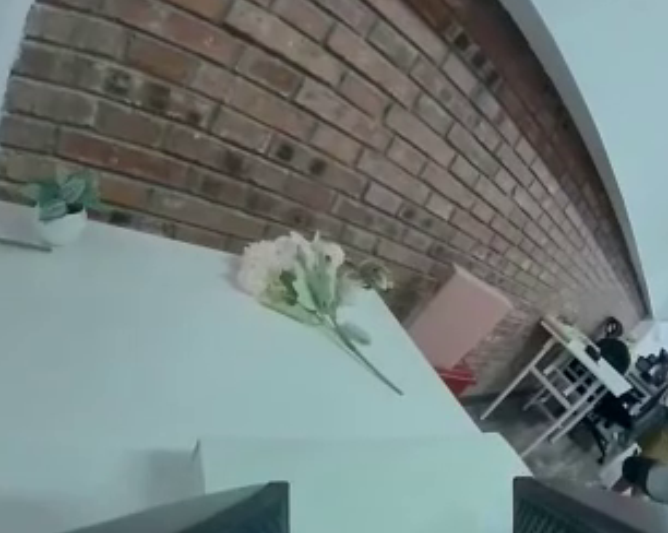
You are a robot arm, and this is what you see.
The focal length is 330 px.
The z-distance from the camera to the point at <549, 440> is 202 cm.
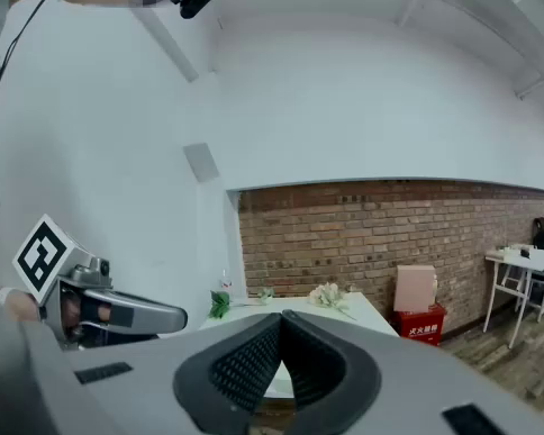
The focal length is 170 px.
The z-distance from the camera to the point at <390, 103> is 95 cm.
